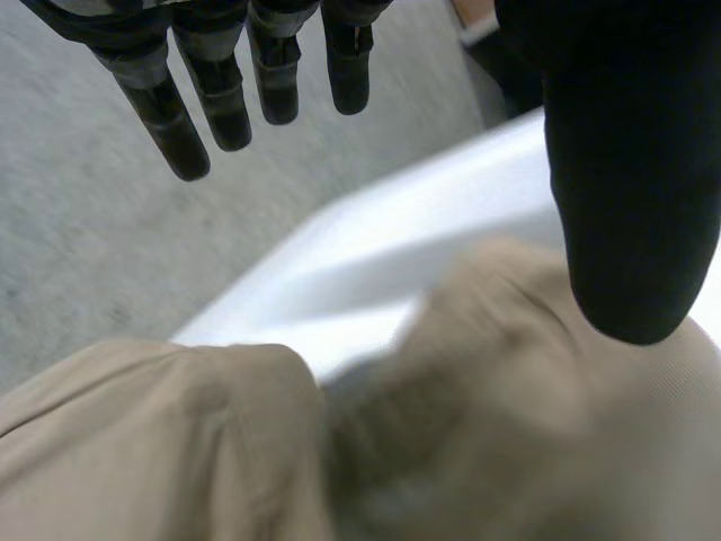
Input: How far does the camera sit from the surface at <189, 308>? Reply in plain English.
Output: It's roughly 68.1 centimeters from the lens.
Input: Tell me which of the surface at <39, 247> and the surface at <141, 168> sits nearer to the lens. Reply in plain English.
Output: Should be the surface at <39, 247>.
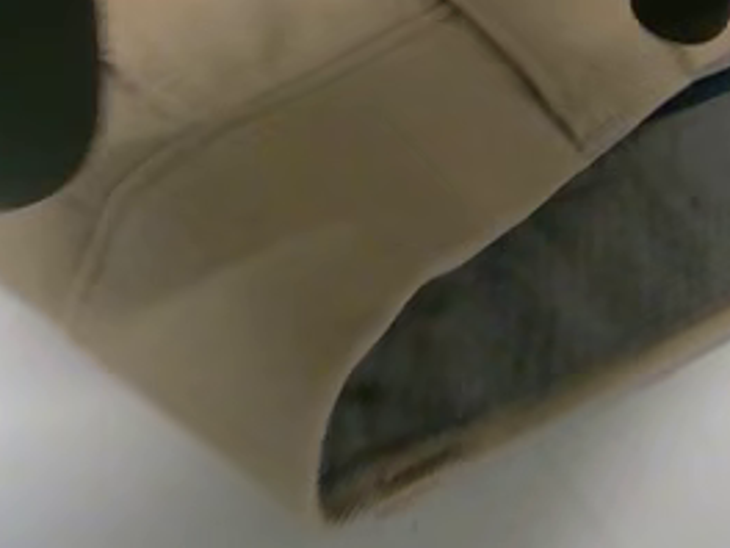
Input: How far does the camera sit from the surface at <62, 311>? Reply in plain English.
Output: It's roughly 15.2 centimeters from the lens.
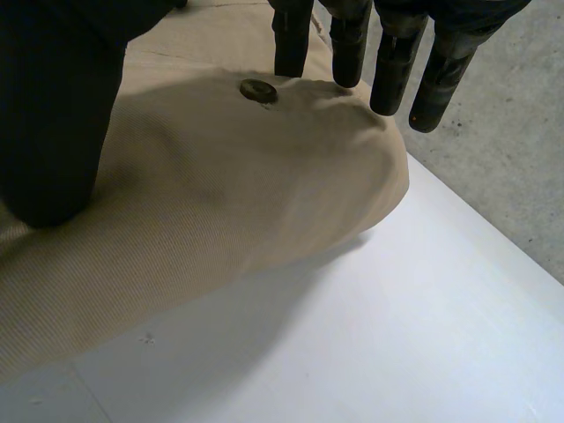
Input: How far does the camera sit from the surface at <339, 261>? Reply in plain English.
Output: It's roughly 20.6 centimeters from the lens.
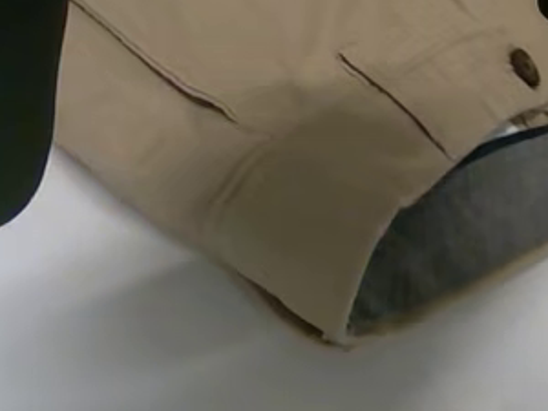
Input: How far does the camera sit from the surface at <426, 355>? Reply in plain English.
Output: It's roughly 20.1 centimeters from the lens.
